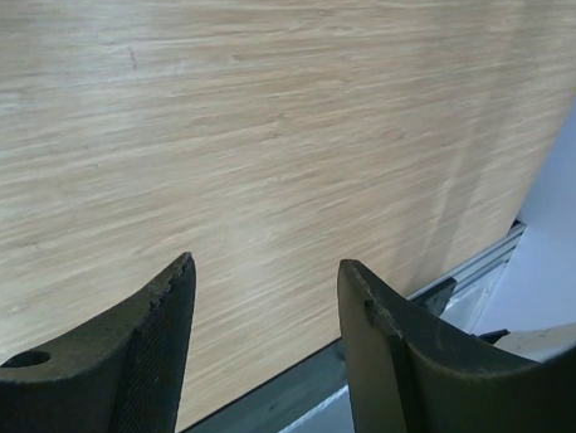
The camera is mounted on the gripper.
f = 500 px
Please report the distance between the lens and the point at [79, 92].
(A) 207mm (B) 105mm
A
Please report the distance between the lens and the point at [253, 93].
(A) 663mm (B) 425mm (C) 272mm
C
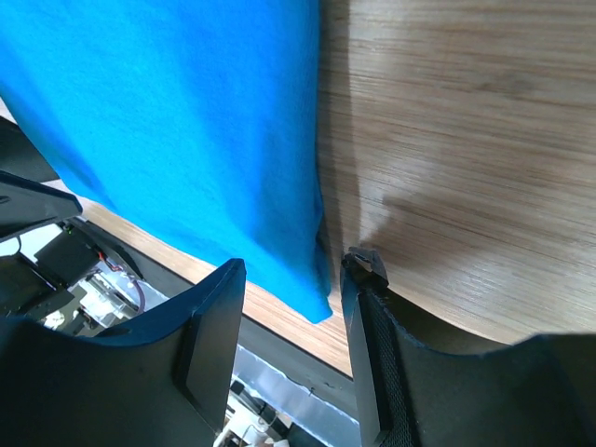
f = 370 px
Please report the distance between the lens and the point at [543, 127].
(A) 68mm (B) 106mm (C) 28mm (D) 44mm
A
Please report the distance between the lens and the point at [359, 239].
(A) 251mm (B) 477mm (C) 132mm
C
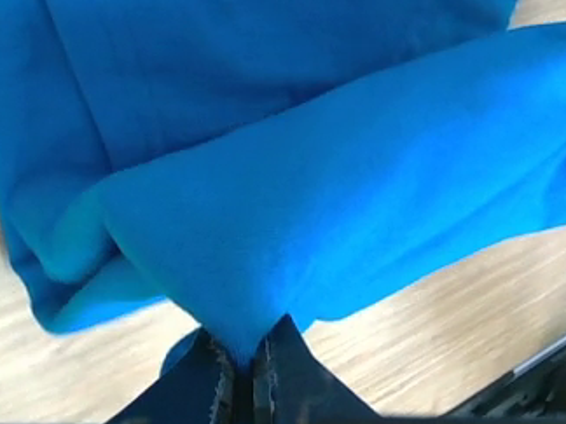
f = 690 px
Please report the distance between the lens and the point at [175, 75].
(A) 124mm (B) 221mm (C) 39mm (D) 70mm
B
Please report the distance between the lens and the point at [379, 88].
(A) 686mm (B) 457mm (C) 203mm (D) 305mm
C
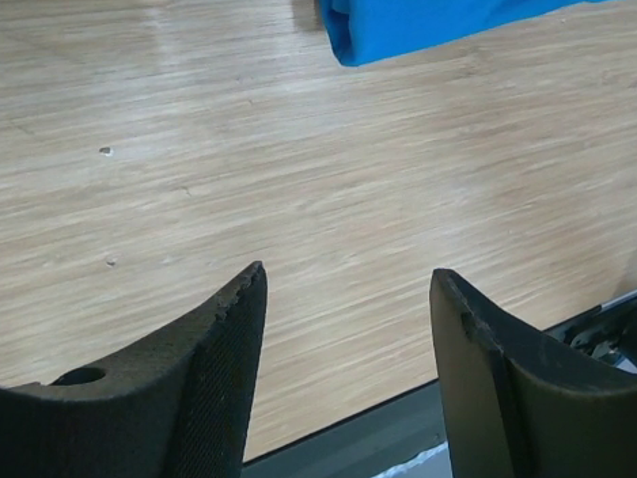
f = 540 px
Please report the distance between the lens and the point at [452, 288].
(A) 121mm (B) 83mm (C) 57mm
A
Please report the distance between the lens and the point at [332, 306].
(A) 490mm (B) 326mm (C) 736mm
B
